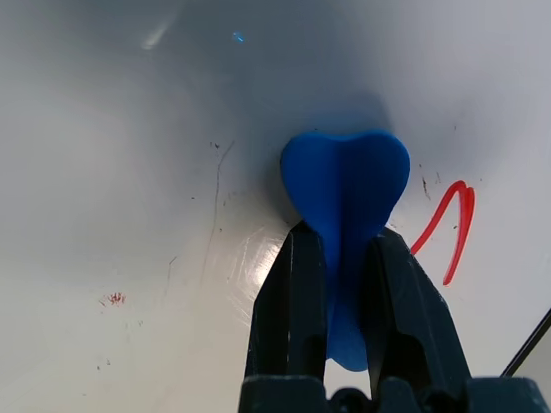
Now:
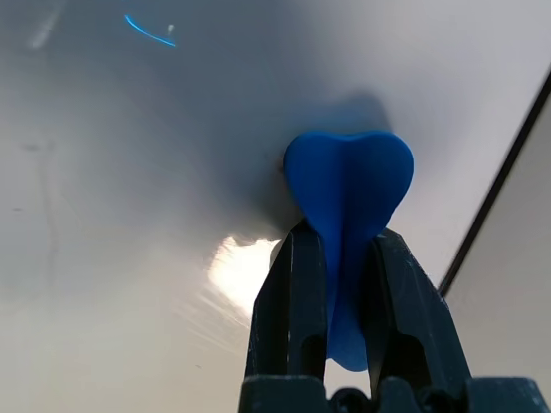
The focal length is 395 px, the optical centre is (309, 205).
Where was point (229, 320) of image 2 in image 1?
hidden
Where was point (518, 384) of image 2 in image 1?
on the gripper
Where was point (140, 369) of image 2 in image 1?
hidden
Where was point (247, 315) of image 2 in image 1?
hidden
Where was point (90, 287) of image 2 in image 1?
[235, 257]
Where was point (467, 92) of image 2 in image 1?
out of view
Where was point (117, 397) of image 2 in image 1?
[236, 368]
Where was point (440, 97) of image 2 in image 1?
out of view
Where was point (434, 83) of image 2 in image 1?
out of view
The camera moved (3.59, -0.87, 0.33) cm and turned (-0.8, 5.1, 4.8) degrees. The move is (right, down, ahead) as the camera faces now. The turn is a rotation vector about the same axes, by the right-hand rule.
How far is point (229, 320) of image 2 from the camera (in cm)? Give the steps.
Same point in image 1: hidden, so can't triangulate
Depth ~ 14.5 cm
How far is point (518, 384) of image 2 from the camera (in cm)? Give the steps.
Same point in image 1: it moves with the camera, so can't triangulate
Depth ~ 6.4 cm
